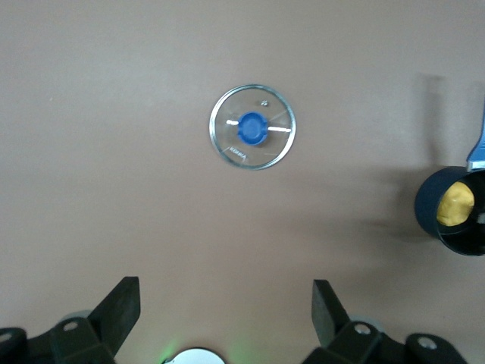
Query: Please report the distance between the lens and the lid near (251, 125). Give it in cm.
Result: Approx. 54.7 centimetres
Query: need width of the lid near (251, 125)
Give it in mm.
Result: Approx. 172 millimetres
